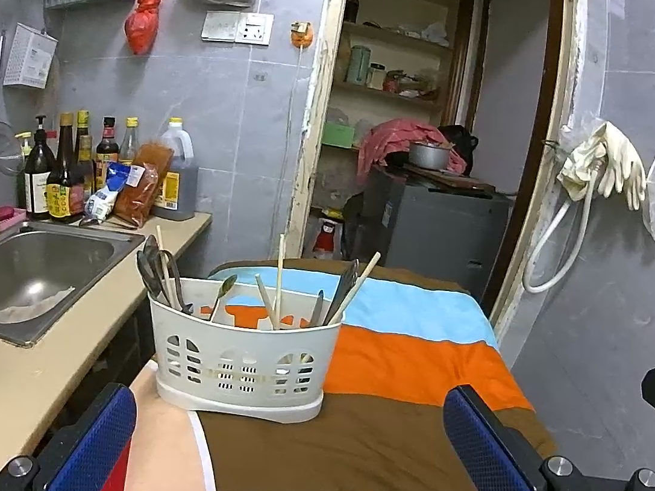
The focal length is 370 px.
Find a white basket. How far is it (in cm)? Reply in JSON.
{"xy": [264, 372], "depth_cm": 34.6}
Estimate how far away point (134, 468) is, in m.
0.290
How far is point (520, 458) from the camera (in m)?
0.067
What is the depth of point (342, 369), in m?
0.476
